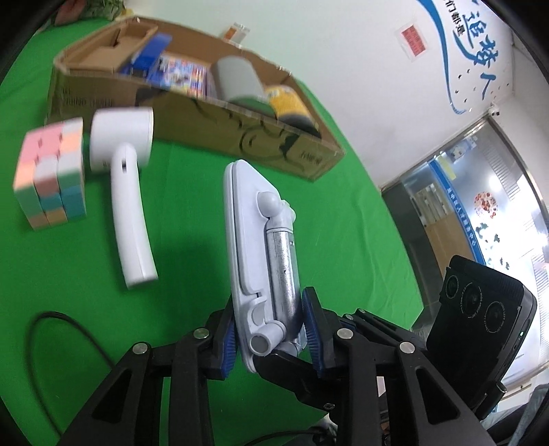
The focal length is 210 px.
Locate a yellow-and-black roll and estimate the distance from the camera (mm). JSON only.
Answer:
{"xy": [292, 106], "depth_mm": 255}

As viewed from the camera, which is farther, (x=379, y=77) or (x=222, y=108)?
(x=379, y=77)

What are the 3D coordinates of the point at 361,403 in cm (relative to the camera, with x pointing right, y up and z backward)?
(2.3, -4.4, -4.0)

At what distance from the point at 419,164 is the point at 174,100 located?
2.77 meters

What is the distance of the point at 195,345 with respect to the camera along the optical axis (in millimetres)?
68

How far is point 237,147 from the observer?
9.66 inches

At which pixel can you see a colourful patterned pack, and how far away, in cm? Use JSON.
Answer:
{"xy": [182, 74], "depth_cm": 21.5}

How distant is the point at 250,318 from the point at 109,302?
0.364ft

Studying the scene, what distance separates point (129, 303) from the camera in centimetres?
12.2

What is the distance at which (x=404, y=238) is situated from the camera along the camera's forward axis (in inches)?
91.98

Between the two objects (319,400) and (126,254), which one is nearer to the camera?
(319,400)

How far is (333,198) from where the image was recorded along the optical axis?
38.5 centimetres

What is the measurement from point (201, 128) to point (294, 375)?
0.778 feet

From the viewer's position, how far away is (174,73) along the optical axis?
205mm

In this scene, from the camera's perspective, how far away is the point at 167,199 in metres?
0.18

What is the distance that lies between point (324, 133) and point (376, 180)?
222.5 centimetres

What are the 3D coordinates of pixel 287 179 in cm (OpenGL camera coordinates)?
(1.9, 9.0, -31.6)

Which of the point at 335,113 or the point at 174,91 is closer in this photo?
the point at 174,91

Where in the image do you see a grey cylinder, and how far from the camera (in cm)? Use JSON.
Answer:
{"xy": [238, 81], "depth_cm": 20.6}

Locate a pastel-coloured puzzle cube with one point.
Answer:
(51, 172)

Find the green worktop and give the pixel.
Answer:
(86, 309)

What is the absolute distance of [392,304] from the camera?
1.208 feet
